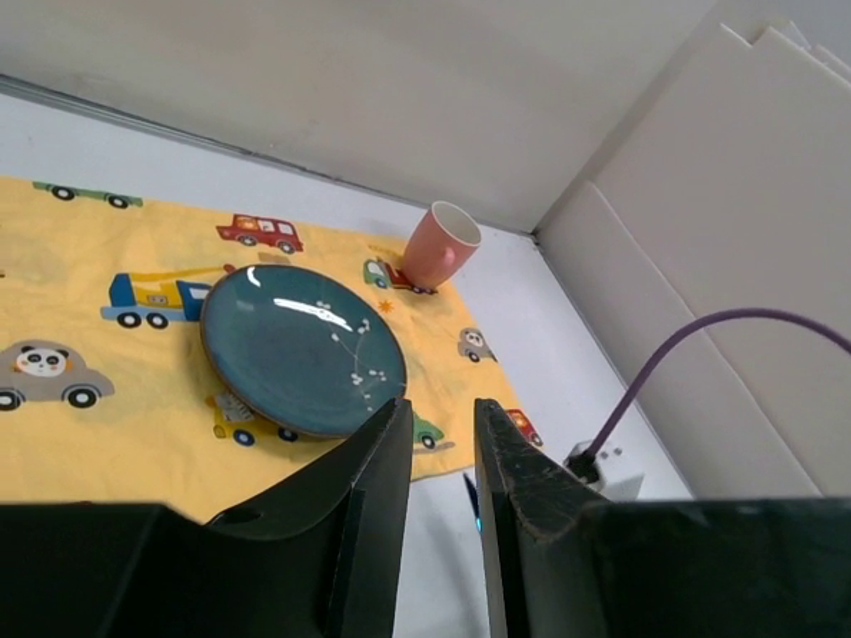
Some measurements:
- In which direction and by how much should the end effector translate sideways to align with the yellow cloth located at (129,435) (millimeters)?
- Left by 246 mm.
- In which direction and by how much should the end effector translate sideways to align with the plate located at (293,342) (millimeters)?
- Left by 163 mm.
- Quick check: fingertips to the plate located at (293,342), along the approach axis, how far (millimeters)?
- 279 mm.
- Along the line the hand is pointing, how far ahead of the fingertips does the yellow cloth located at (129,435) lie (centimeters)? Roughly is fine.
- 13 cm.
